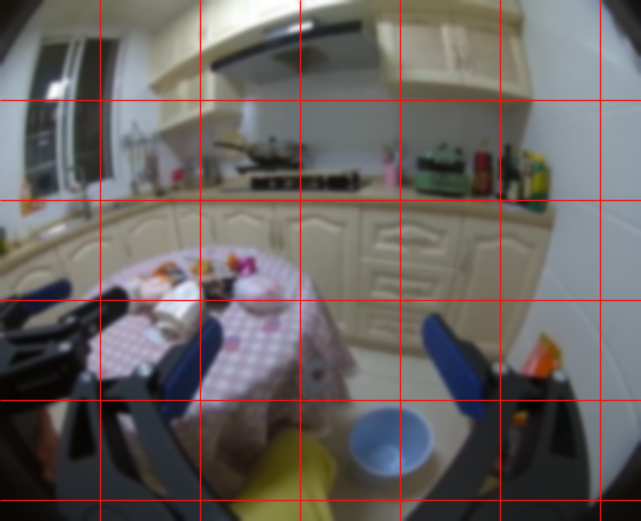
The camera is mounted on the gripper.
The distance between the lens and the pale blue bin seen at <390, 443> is 65.0 cm.
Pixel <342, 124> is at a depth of 138.7 cm.
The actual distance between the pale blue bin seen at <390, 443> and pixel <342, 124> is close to 163.2 cm.
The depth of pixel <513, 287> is 79.9 cm.
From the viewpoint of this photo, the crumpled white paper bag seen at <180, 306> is 32.4 cm away.
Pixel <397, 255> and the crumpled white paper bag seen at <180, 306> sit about 82.3 cm from each other.
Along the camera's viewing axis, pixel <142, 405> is 4.9 cm out.
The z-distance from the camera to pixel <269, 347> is 30.3 cm.
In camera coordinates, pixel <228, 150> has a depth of 172.5 cm.
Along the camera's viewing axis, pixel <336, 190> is 107.4 cm out.
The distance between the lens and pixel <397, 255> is 96.2 cm.
